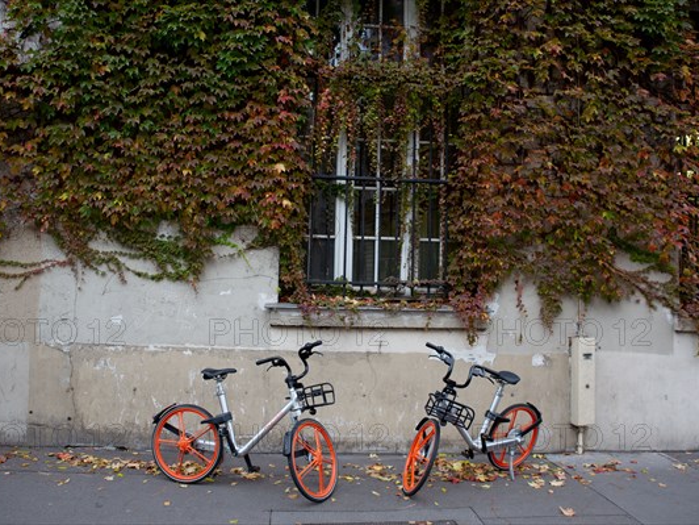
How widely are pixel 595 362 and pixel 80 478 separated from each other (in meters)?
4.97

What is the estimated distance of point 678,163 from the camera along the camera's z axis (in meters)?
6.28

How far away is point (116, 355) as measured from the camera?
560 centimetres

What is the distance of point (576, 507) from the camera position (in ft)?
15.0

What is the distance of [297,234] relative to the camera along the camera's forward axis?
5.81m

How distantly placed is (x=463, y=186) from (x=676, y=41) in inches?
106

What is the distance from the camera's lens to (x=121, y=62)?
5.47m

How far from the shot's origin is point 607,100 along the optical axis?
6.13 meters

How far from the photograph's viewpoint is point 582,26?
595 cm

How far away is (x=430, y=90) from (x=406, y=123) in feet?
1.34

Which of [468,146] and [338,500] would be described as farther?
[468,146]

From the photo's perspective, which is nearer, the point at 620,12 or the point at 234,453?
the point at 234,453

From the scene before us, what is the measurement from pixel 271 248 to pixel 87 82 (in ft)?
7.64

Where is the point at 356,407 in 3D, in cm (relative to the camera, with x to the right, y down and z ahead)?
(7, 142, 573)

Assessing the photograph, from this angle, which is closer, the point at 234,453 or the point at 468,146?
the point at 234,453

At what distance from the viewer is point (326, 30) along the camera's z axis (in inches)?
243

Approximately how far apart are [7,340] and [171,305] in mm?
1603

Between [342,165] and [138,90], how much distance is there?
7.05ft

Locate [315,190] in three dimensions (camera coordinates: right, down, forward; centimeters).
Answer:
(-35, -75, 603)

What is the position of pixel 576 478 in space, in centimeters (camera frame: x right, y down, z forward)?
(200, 191, 519)

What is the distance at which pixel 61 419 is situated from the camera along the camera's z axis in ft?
18.1
